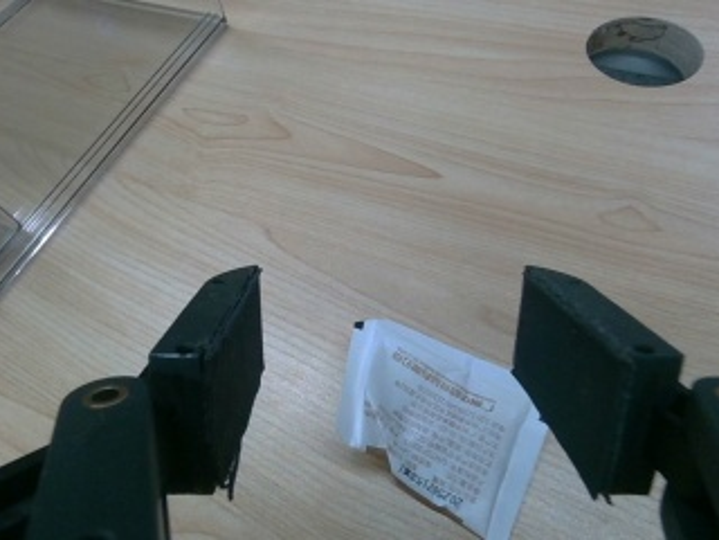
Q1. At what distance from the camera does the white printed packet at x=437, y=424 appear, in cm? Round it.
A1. 15 cm

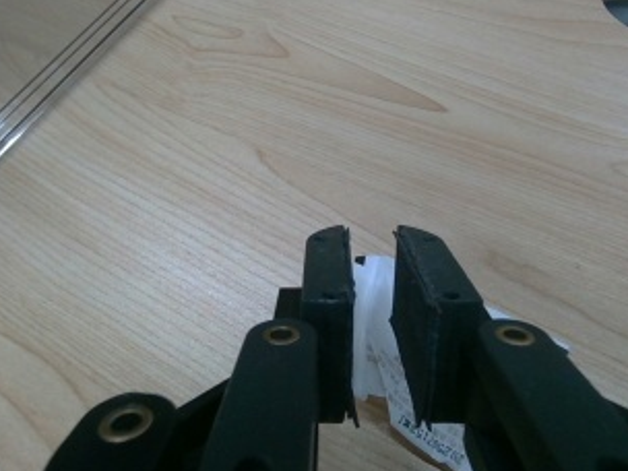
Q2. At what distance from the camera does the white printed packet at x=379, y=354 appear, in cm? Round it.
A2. 11 cm

